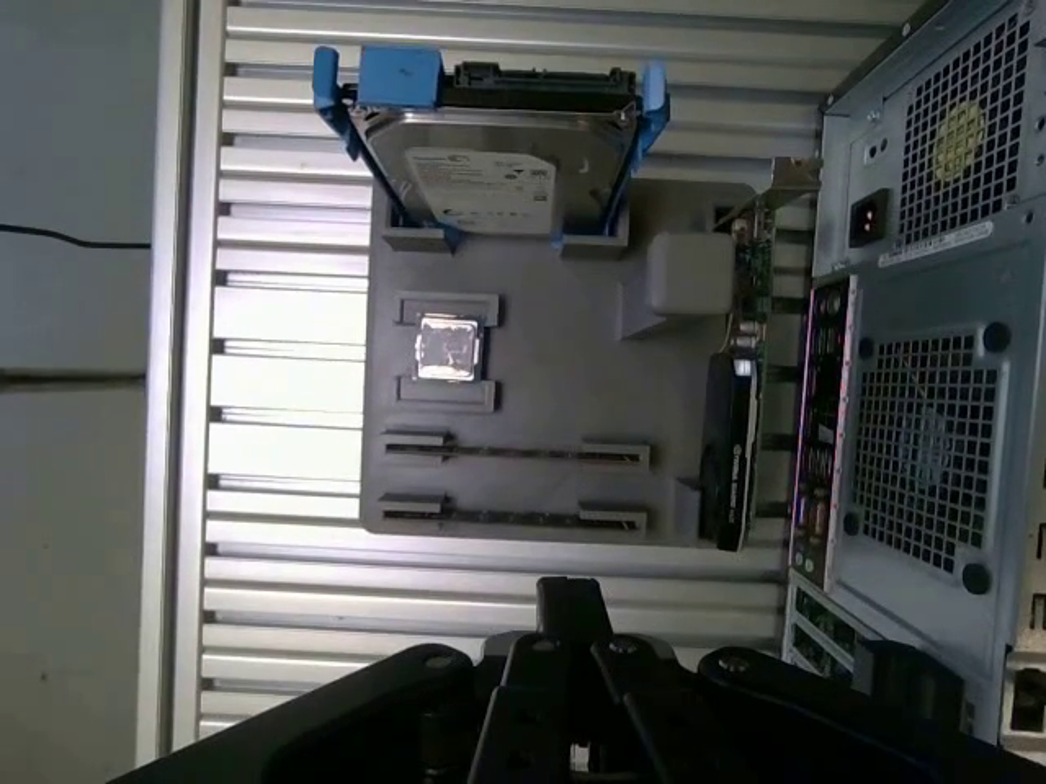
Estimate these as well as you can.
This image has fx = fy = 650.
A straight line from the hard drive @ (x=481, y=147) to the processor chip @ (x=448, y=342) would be 5.1 in long.
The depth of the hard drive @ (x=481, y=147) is 9.3 in.
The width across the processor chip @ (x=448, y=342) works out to 1.4 in.
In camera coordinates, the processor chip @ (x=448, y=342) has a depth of 13.8 in.
